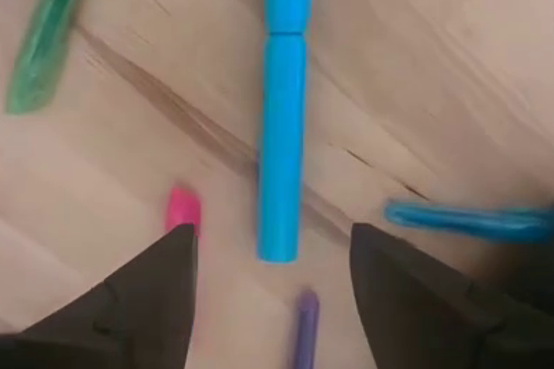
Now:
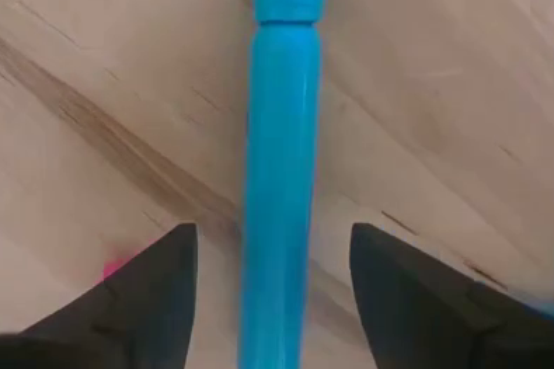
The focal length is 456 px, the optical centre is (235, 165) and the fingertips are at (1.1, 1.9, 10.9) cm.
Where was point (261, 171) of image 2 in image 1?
[273, 124]
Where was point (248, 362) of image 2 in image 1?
[263, 250]
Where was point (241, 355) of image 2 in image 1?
[258, 247]
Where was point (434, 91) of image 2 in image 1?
[378, 74]
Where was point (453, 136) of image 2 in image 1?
[392, 102]
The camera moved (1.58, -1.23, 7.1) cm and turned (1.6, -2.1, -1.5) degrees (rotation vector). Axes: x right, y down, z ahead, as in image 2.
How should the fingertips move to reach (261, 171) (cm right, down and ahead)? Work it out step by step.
Match in image 1: (273, 124)
Lens distortion: small
With the camera's turn undone = (273, 124) rotated by (-1.6, 2.1, 1.5) degrees = (291, 138)
Parallax in y = 138 − 171 = -33 px
Pixels from centre = 138 − 165 = -27 px
Depth = (focal length × move down − pixels from centre × move ahead) / parallax = (456 × (-1.23) − (-27) × 7.1) / (-33) = (-560.88 − (-191.7)) / (-33) = -369.18 / (-33) = 11.2 cm
Right of the camera = (x − centre x) × depth / focal length = (261 − 235) × 11.2 / 456 = 0.6 cm
Down from the camera = (y − centre y) × depth / focal length = (171 − 165) × 11.2 / 456 = 0.1 cm
From the fingertips = (right, down, depth) − fingertips = (0.6, 0.1, 11.2) − (1.1, 1.9, 10.9) = (-0.5, -1.8, 0.3) cm
Is that point where the fingertips would close? maybe
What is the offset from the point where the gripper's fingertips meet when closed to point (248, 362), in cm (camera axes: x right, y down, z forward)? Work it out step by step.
Match in image 1: (263, 250)
Lens distortion: small
With the camera's turn undone = (263, 250) rotated by (-1.6, 2.1, 1.5) degrees = (278, 264)
Parallax in y = 264 − 362 = -98 px
Pixels from centre = 264 − 165 = 99 px
Depth = (focal length × move down − pixels from centre × move ahead) / parallax = (456 × (-1.23) − 99 × 7.1) / (-98) = (-560.88 − 702.9) / (-98) = -1263.78 / (-98) = 12.9 cm
Right of the camera = (x − centre x) × depth / focal length = (248 − 235) × 12.9 / 456 = 0.4 cm
Down from the camera = (y − centre y) × depth / focal length = (362 − 165) × 12.9 / 456 = 5.6 cm
From the fingertips = (right, down, depth) − fingertips = (0.4, 5.6, 12.9) − (1.1, 1.9, 10.9) = (-0.7, 3.7, 2.0) cm
Is that point where the fingertips would close? no
